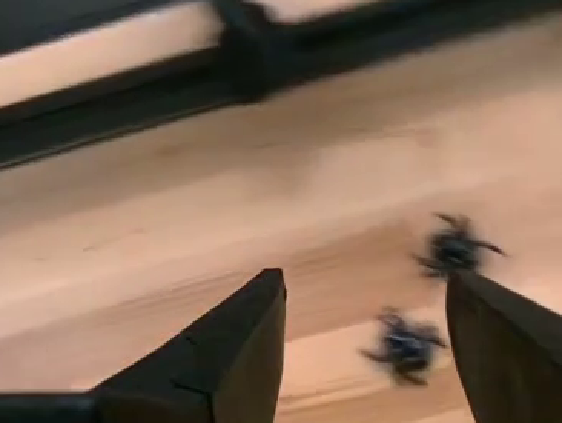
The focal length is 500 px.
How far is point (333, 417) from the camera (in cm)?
20.3
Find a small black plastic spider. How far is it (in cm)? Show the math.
Location: (455, 243)
Endpoints: (430, 276), (472, 232)
Span in pixels = √((472 - 430)² + (276 - 232)²) = 61 px
Physical span ≈ 2.4 cm
Distance = focal length · physical span / span in pixels = 500 · 2.4 / 61 = 19.7 cm
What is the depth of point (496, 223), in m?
0.192
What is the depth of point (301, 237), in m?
0.199
